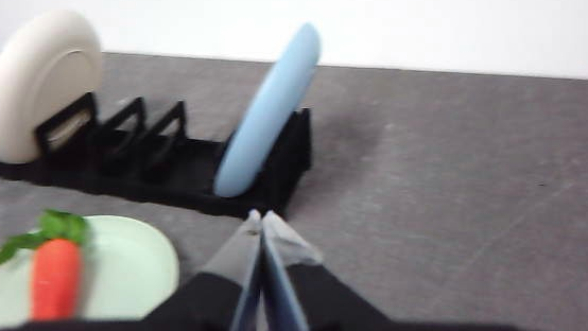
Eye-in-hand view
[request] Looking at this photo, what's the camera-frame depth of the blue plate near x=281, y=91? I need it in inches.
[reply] Roughly 15.6 in.
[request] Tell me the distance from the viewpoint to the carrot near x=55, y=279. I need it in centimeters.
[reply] Roughly 40.0 cm.
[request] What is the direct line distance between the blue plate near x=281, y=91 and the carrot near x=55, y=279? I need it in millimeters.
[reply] Roughly 245 mm.
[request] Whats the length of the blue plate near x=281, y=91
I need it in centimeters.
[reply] Roughly 17.8 cm.
